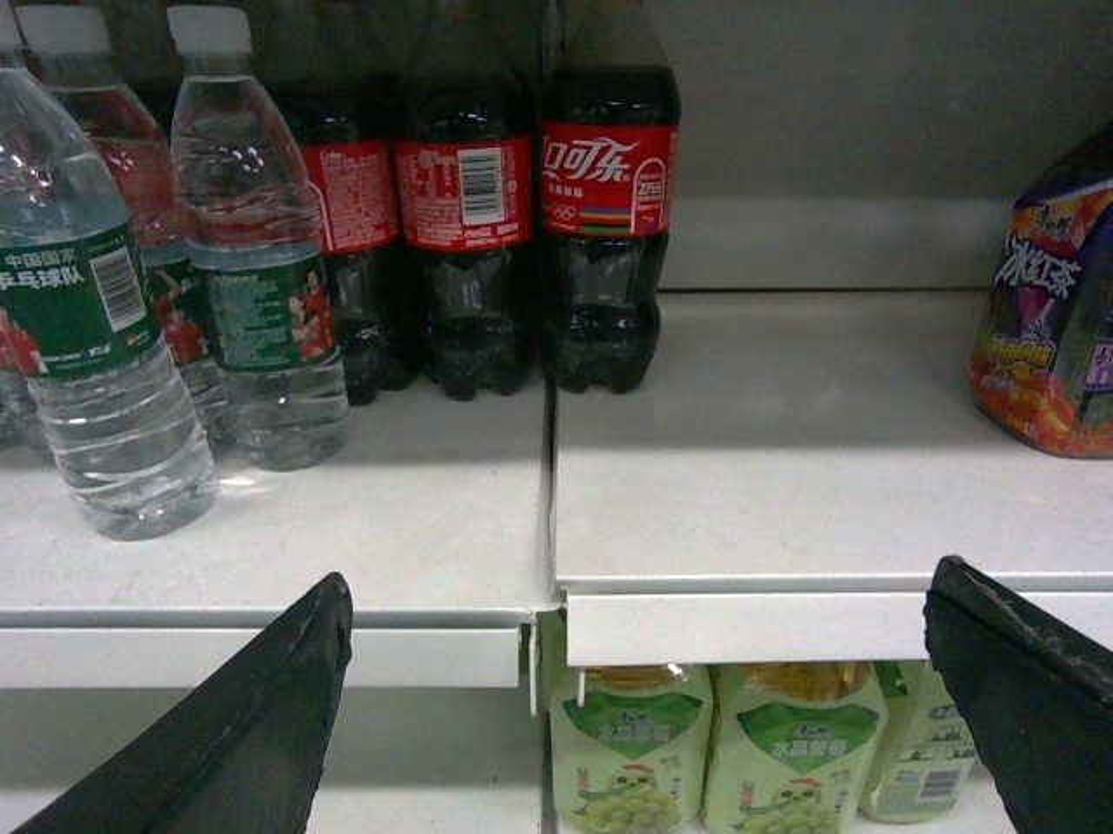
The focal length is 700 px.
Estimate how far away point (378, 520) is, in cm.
35.1
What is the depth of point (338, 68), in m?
0.37
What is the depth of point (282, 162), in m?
0.32
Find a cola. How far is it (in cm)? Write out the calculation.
Position in the image: (613, 99)
Edges: (541, 194), (670, 198)
Size in pixels = √((670 − 541)² + (198 − 194)²) = 129 px
True size ≈ 7.3 cm
Depth = focal length × true size / size in pixels = 700 × 7.3 / 129 = 39.6 cm
